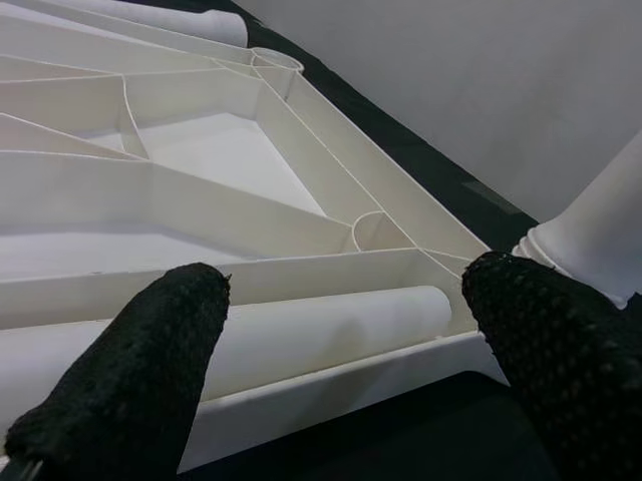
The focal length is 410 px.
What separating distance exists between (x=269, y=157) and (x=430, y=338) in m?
0.191

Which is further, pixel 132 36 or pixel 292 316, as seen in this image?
pixel 132 36

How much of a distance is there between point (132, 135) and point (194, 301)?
192mm

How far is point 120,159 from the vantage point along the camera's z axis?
18.5cm

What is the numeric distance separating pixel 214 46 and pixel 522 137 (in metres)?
0.331

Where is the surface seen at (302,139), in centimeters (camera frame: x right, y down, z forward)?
(-1.8, -7.7, 31.3)

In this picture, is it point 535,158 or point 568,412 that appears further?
point 535,158

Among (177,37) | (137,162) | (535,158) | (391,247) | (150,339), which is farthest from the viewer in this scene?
(535,158)

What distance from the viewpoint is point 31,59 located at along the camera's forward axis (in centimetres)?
23.8

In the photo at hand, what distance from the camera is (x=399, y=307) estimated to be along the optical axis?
6.95 inches

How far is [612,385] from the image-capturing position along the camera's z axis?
0.197 feet

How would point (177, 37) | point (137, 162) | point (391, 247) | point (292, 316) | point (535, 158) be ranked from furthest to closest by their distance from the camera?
point (535, 158) > point (177, 37) > point (391, 247) > point (137, 162) > point (292, 316)

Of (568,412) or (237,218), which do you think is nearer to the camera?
(568,412)

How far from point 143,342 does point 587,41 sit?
0.481 metres

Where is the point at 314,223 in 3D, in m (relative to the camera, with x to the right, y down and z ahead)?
(-0.006, -0.009, 0.220)

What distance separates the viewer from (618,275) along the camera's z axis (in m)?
0.215

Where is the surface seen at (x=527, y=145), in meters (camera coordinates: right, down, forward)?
(0.219, -0.104, 0.449)

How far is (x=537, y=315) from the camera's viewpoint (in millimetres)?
75

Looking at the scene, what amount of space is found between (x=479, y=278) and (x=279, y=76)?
31.7 centimetres

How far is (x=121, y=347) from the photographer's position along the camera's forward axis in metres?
0.063

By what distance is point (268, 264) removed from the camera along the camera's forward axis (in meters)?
0.160

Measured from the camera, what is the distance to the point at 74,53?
0.847 ft
